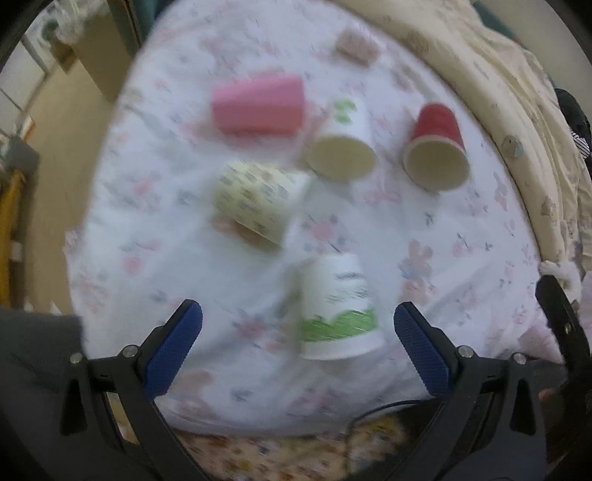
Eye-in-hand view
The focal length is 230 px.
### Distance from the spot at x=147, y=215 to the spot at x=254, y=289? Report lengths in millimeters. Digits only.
132

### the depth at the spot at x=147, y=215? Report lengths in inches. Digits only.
7.6

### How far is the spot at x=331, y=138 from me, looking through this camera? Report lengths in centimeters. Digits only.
18.8

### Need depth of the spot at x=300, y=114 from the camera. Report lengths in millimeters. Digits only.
203

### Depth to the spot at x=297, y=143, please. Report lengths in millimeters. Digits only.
241

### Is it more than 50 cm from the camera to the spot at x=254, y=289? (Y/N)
N

